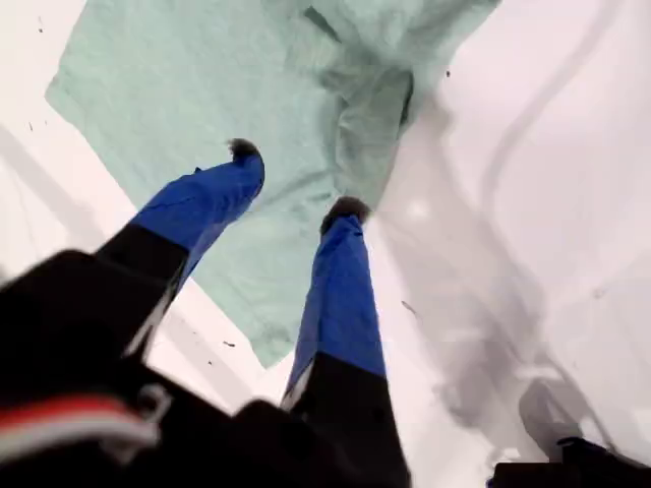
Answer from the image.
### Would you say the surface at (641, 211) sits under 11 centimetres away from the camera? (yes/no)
no

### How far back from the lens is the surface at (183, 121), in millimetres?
322 millimetres

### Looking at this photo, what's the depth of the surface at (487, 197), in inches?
10.1 inches

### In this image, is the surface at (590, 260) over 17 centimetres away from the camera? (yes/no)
yes

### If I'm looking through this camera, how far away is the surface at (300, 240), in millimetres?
313 millimetres

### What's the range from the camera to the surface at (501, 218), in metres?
0.256 metres

